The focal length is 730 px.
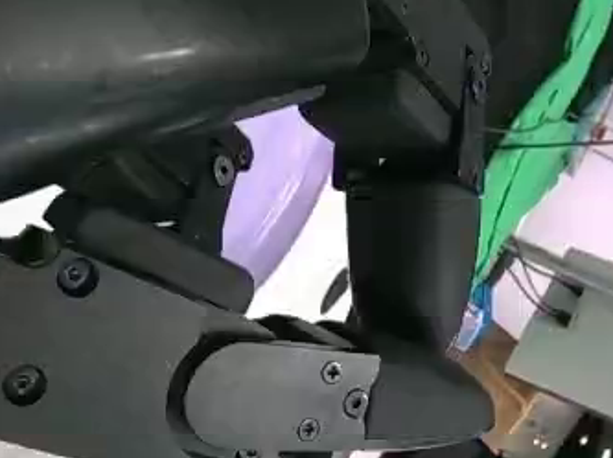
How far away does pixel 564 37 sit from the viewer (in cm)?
81.9

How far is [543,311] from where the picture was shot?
5.007 ft

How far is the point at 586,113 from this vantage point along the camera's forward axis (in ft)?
4.01

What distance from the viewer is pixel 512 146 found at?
89.9 centimetres

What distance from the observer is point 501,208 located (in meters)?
1.00

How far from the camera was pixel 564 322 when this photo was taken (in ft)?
4.93

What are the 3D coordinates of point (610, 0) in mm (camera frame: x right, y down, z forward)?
(404, -306, 940)

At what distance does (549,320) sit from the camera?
1.50 m

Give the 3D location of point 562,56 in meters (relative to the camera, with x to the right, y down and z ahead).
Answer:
(0.300, -0.204, 0.832)

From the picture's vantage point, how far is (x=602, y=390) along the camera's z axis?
4.305 feet

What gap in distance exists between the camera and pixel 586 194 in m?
2.10
